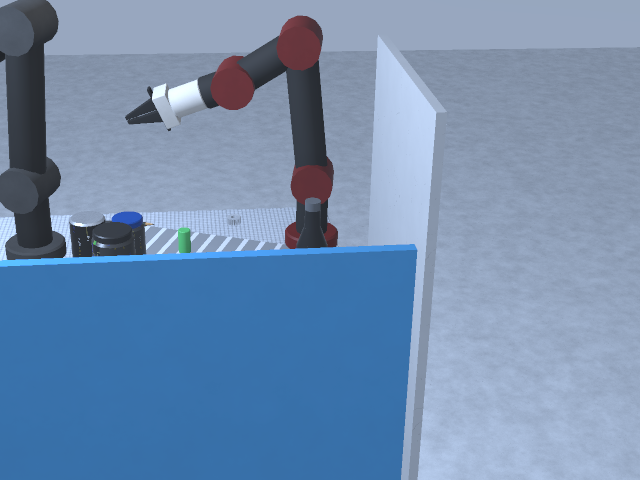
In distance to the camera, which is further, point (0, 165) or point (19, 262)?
point (0, 165)

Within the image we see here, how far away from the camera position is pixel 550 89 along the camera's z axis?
5.846 metres

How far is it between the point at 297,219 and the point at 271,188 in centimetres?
221.5

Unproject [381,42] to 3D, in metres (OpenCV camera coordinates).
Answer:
(0.139, -0.445, 2.231)

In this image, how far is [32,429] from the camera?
5.062ft

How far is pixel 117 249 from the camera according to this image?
1.896 meters

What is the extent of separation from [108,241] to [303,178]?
0.452 m

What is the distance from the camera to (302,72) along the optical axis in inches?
79.86

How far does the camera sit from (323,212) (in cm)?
217.6

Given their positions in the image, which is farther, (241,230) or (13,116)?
(241,230)

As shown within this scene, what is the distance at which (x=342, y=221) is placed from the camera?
4092mm

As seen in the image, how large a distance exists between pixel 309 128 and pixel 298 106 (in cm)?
5.2

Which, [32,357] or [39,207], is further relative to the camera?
[39,207]

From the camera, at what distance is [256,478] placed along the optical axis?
5.389ft

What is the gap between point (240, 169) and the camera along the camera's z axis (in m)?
4.590

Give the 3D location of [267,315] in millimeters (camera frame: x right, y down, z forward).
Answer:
(-80, 115, 1510)

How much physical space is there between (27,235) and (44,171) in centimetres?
14.4
